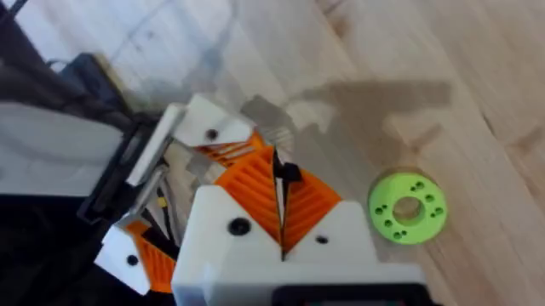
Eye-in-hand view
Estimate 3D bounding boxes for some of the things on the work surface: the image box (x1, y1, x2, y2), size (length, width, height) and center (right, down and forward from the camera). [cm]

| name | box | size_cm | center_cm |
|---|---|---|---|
| green plastic ring | [369, 173, 448, 245] | [8.8, 8.5, 2.1] | [16.4, 6.5, 38.2] |

